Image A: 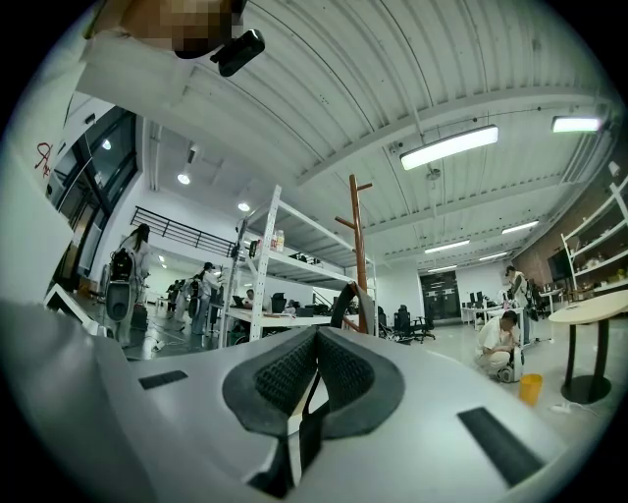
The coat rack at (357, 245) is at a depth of 0.56 m.
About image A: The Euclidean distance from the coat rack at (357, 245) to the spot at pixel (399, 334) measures 2.64 m.
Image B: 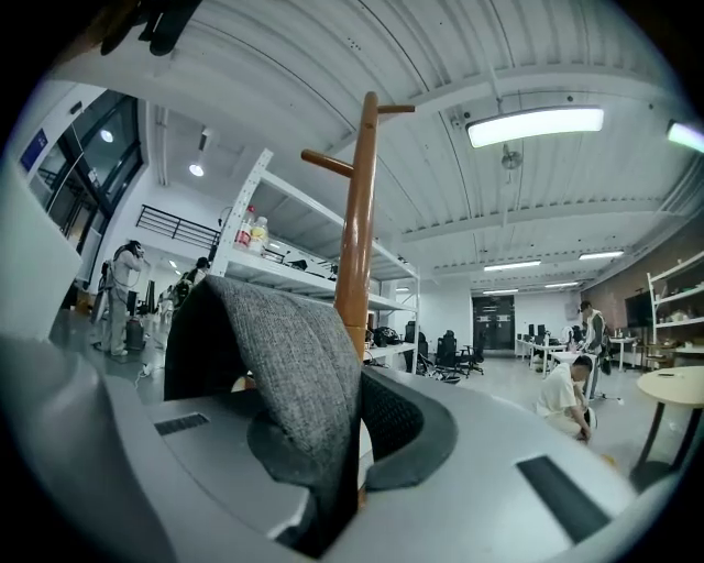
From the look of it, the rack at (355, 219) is 0.16 m from the camera.
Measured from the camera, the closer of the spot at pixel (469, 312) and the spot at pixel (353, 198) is the spot at pixel (353, 198).
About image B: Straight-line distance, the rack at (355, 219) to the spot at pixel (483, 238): 3.44 m.
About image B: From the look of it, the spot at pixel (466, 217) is 2.17 m from the camera.
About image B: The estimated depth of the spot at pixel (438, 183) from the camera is 1.69 m.
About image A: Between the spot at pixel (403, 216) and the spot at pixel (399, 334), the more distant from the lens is the spot at pixel (403, 216).
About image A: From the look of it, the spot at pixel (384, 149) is 1.53 m from the camera.
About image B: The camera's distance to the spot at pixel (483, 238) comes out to 2.55 m.
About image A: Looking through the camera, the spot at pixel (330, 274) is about 1.37 m away.
